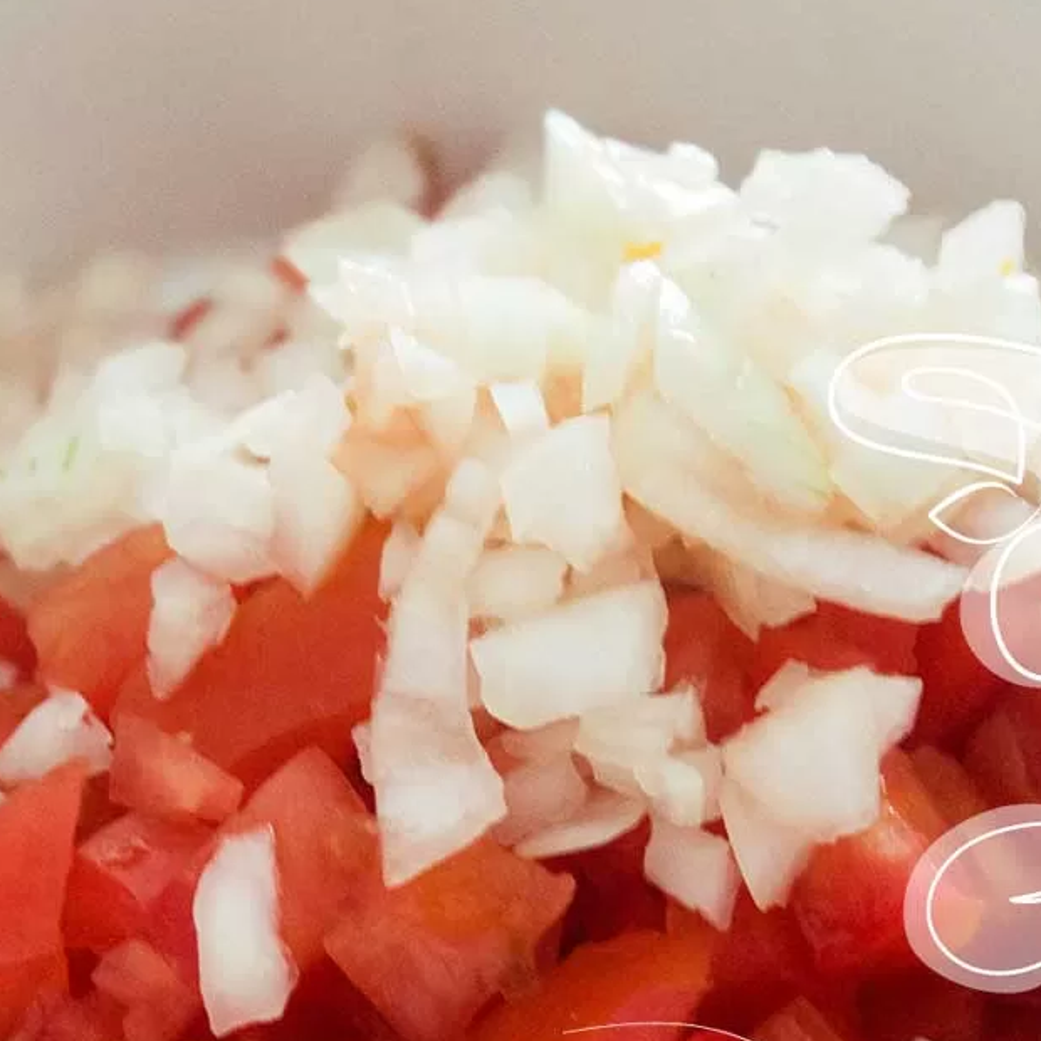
In the actual world, the spot at pixel <706, 638> is how far from the onion piece at <435, 697>? Measure in cm. 1.7 centimetres
What distance is the onion piece at <435, 697> from the camera at? Measure in cm. 18.3 centimetres
i need the depth for the spot at pixel <706, 638>
Measure in cm. 18.4 centimetres
how far away is the spot at pixel <177, 742> from the camera in this shot
Measure in cm. 18.6 centimetres
Along the viewing direction, how far away is the spot at pixel <1021, 694>? Measure in cm. 18.4 centimetres
what's the real distance the spot at pixel <341, 989> to the spot at pixel <177, 742>
Measure in cm. 1.8 centimetres
